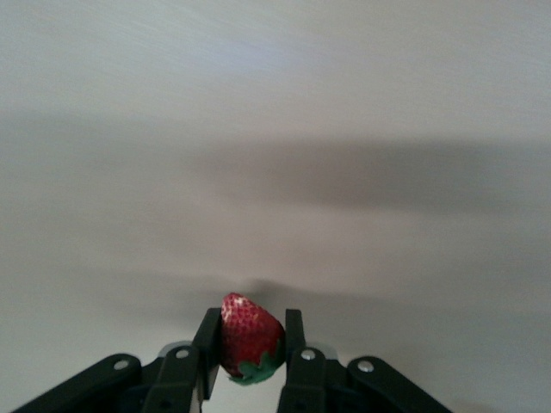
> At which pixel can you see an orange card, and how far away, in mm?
I don't see any orange card in this image.
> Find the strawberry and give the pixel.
x=249, y=336
